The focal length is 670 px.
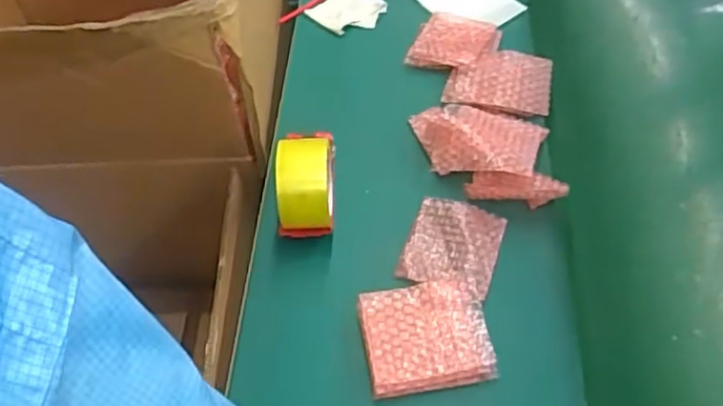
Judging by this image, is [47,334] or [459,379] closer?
[47,334]

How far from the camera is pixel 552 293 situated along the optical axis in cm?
71.2

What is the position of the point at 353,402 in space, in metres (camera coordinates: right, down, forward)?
(-0.009, 0.210, 0.703)

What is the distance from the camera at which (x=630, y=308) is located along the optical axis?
0.707 meters

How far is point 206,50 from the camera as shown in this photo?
743 mm

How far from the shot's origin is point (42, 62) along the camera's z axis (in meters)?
0.746

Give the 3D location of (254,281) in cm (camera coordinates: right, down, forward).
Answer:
(-12.5, 9.2, 77.9)

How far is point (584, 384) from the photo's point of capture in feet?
2.123

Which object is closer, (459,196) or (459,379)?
(459,379)

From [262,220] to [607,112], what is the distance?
487 mm

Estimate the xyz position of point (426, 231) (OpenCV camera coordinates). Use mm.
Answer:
(75, 32, 769)

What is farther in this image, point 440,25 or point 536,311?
point 440,25

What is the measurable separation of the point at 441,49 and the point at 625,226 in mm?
358

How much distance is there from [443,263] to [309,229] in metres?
0.154

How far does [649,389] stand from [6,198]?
23.29 inches

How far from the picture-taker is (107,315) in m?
0.383

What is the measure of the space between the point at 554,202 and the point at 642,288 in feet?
0.438

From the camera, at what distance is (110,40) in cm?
71.9

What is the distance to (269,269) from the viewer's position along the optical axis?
78.1cm

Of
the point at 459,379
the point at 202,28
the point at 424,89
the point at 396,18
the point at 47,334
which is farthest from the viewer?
the point at 396,18

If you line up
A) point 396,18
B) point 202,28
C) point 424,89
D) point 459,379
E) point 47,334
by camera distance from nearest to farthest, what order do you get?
point 47,334 → point 459,379 → point 202,28 → point 424,89 → point 396,18

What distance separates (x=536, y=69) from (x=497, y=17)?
14.5 centimetres

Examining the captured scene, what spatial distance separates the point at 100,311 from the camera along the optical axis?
38.0 centimetres
